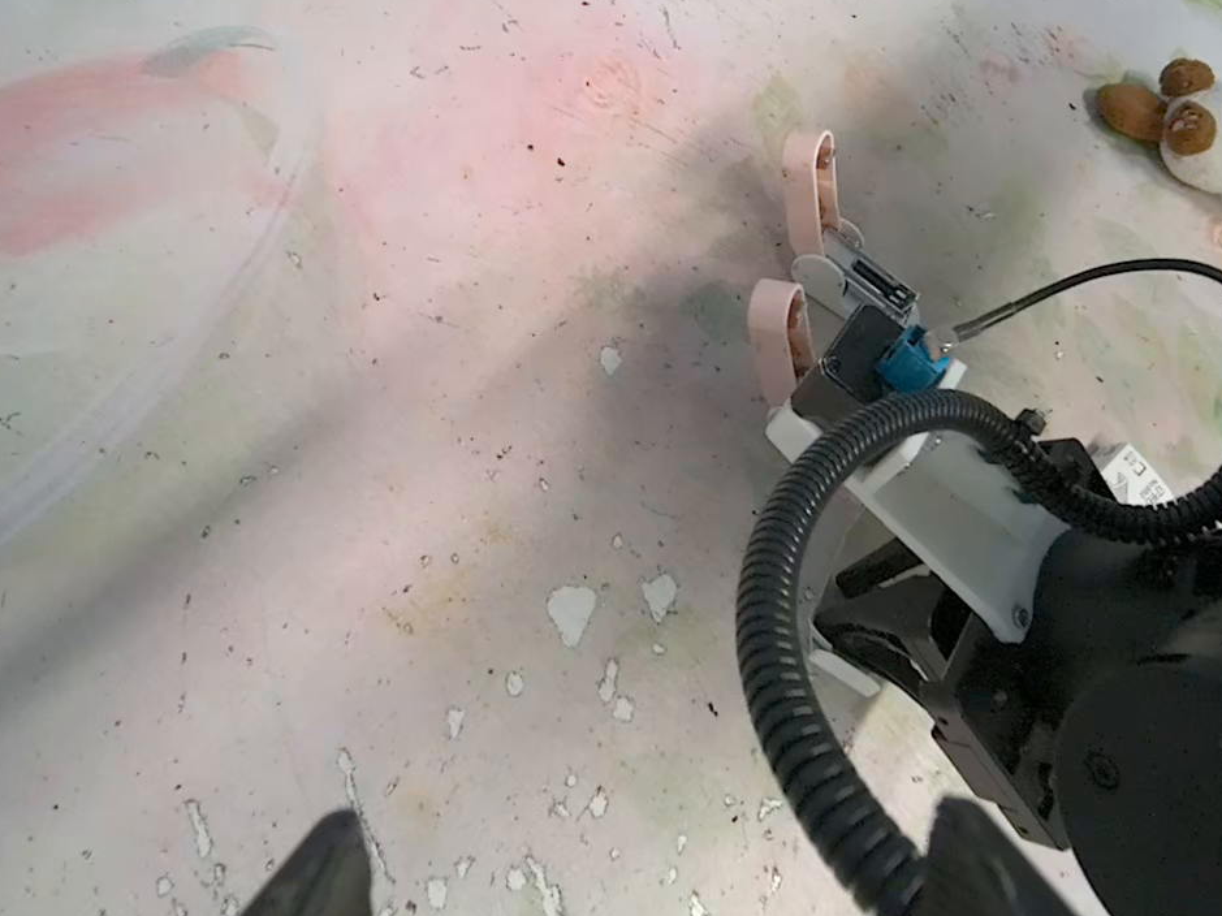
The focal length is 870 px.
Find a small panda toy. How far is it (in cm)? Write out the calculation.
Position in the image: (1212, 130)
Endpoints: (1171, 172), (1220, 85)
Apparent size = sqrt((1220 - 1171)^2 + (172 - 85)^2) = 100 px
Physical size: about 5.4 cm
Distance = focal length * physical size / apparent size = 870 * 5.4 / 100 = 47.0 cm
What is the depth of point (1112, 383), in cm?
44.1
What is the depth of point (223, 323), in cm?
34.2
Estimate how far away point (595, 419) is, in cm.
36.4
